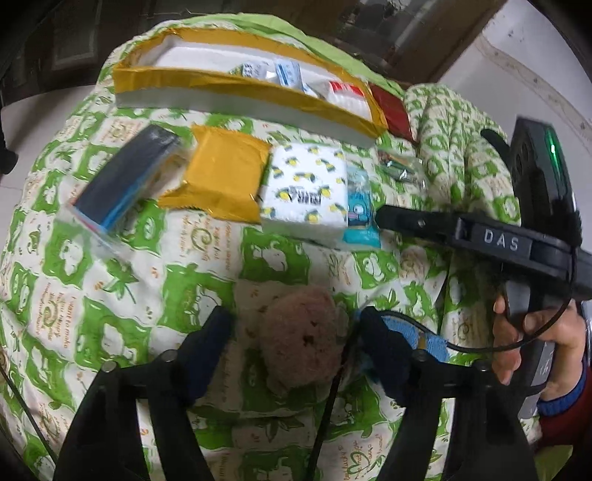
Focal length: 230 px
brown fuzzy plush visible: YES.
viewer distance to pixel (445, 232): 111 millimetres.
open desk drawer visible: NO.
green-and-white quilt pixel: (111, 295)
